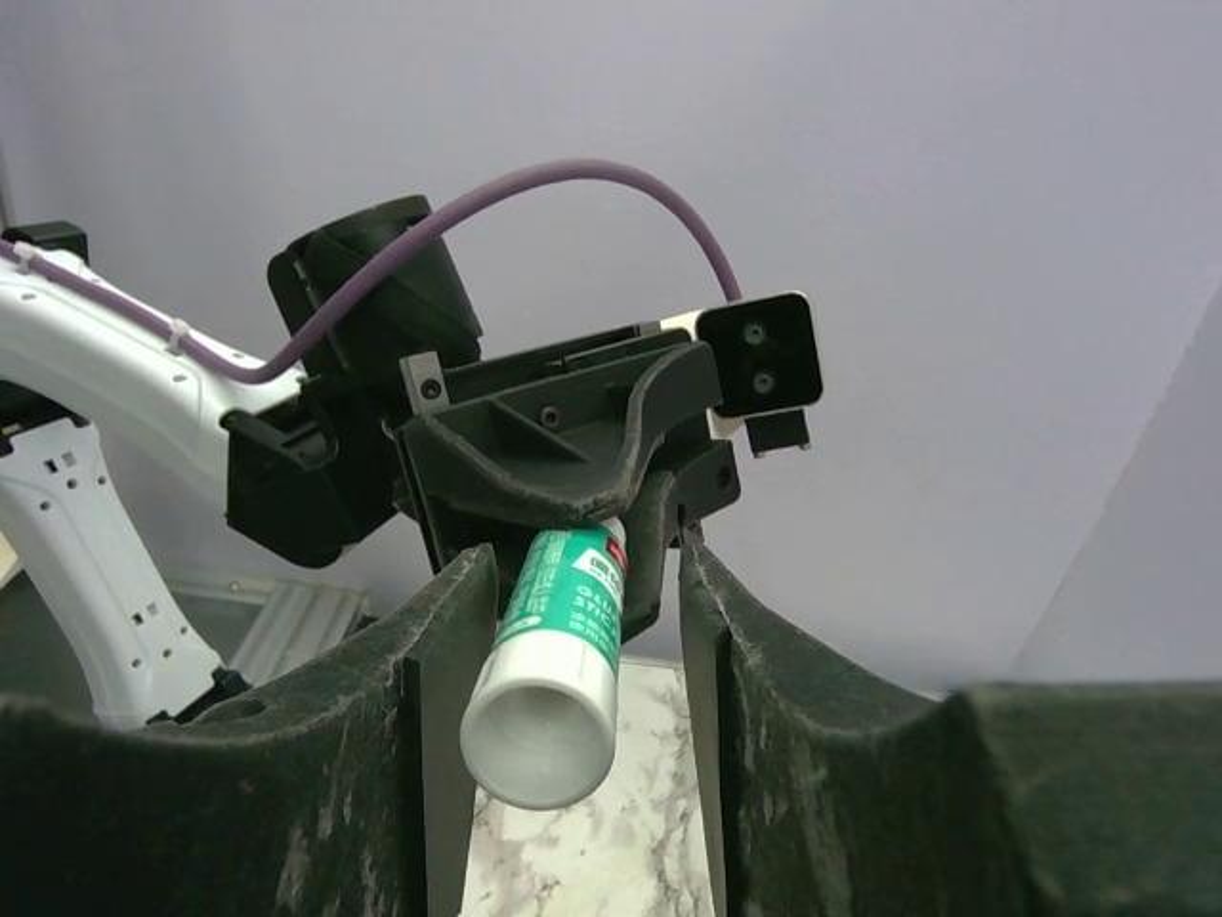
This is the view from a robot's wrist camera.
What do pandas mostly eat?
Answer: Pandas mostly eat bamboo.
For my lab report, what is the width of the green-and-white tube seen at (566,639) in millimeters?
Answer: 17 mm
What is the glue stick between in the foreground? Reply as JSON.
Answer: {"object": "glue stick", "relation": "between", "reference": "the two dark gripper jaws"}
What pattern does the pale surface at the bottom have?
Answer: It has a grey-veined marble pattern.
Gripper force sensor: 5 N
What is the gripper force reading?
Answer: The gripper force reading is 5 N.
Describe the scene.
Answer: A black and white robot arm holds a glue stick in its black gripper, in front of a plain pale wall. The dark jaws of the camera's own gripper are open on either side of the glue stick. A purple cable runs along the other arm and loops over its gripper.
